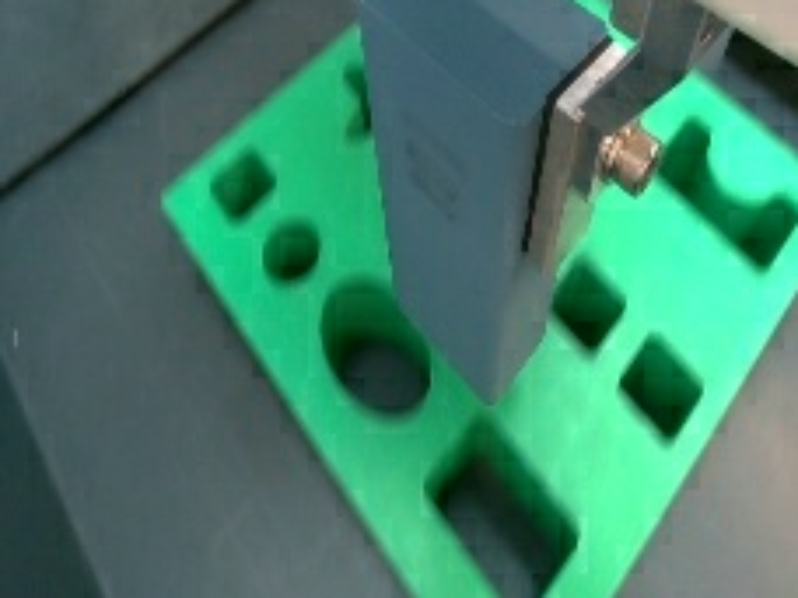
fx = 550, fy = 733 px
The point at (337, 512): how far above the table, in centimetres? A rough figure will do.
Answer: approx. 0 cm
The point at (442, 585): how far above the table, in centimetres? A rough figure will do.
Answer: approx. 5 cm
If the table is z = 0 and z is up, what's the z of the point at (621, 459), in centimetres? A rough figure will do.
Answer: approx. 5 cm
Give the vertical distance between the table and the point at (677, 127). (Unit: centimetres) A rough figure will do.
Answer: approx. 5 cm
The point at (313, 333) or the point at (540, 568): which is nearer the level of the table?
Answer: the point at (540, 568)
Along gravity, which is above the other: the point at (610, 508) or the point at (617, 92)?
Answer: the point at (617, 92)
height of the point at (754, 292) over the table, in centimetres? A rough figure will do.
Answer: approx. 5 cm
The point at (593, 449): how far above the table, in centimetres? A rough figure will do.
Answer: approx. 5 cm
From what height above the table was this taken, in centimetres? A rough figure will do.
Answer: approx. 26 cm
